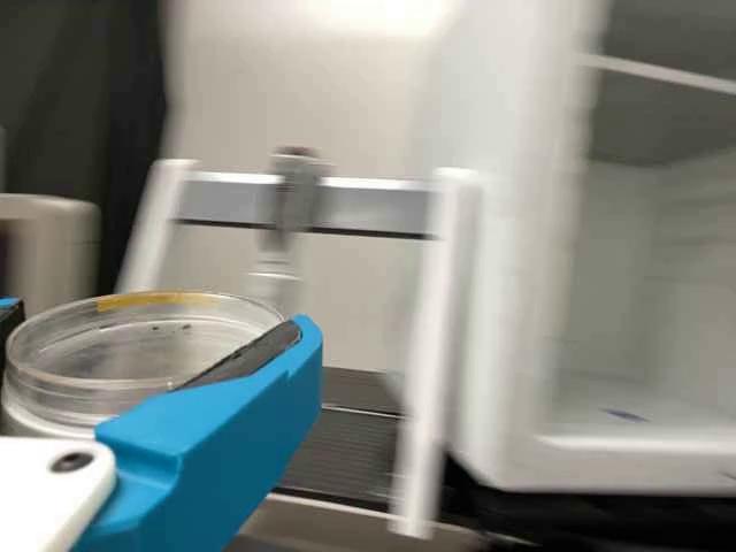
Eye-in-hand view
Q1. Checking: how far is the spot at (615,329) from my camera right now?
Options: 40cm | 57cm
A1. 57cm

Q2. Checking: how far is the spot at (144,262) from my camera right now?
Options: 25cm | 45cm | 14cm
A2. 45cm

Q3. Checking: how far is the spot at (605,297) from my camera right now?
Options: 38cm | 57cm | 128cm | 86cm
A3. 57cm

